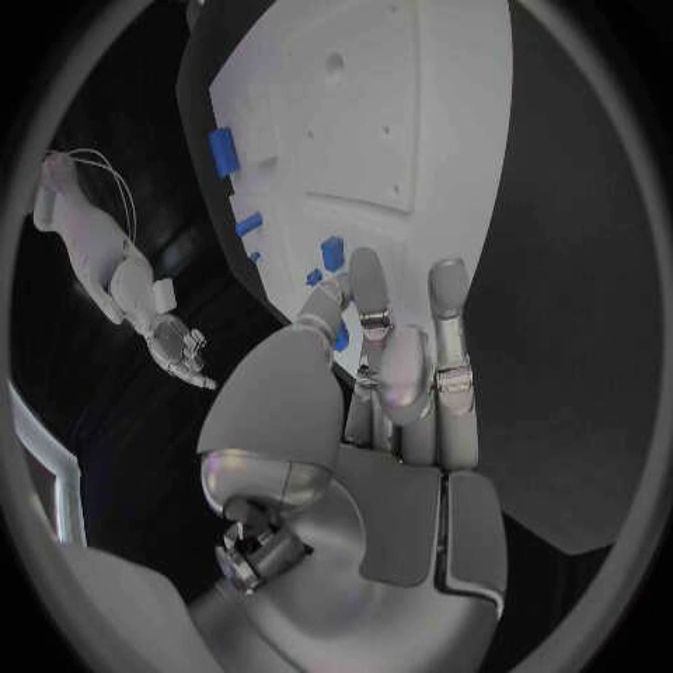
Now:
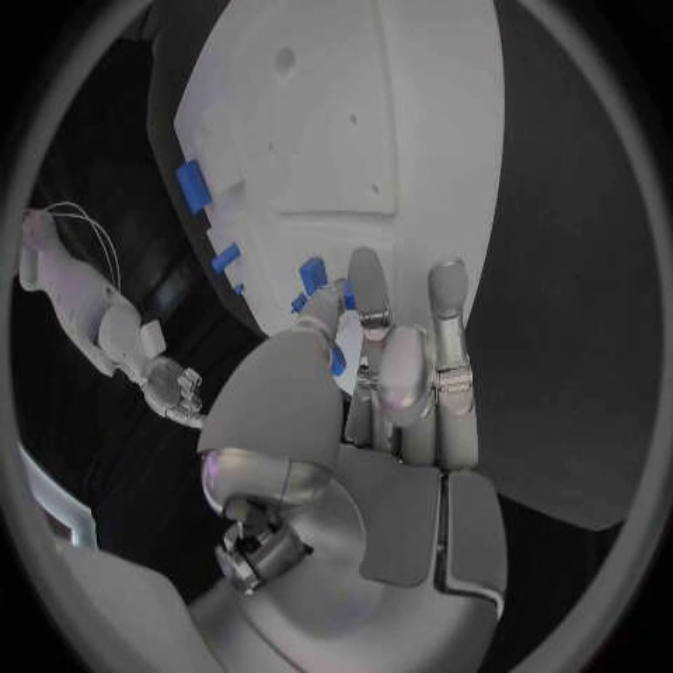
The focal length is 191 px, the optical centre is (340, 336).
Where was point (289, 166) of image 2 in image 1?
[324, 154]
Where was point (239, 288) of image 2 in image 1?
[254, 256]
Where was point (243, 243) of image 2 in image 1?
[266, 214]
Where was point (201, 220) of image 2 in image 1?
[225, 186]
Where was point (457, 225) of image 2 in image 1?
[459, 230]
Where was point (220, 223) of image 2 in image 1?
[246, 192]
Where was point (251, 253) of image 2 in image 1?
[273, 224]
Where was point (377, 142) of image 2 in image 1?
[403, 152]
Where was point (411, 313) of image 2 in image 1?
[414, 299]
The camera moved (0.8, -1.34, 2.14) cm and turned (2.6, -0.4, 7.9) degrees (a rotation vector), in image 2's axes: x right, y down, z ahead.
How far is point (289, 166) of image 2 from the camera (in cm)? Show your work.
In image 1: (324, 154)
Lens distortion: too large to triangulate
Estimated depth: about 10.8 cm
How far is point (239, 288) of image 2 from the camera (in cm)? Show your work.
In image 1: (254, 256)
Lens distortion: too large to triangulate
Estimated depth: about 28.0 cm
